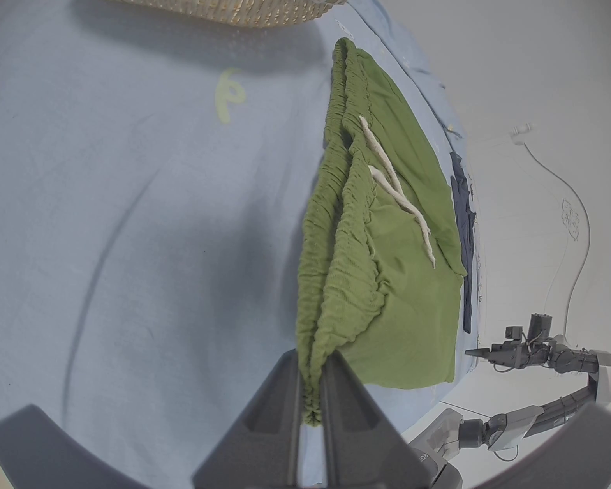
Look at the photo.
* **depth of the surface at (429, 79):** 528 millimeters
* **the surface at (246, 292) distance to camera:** 109 millimeters
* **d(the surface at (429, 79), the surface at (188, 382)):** 952 millimeters
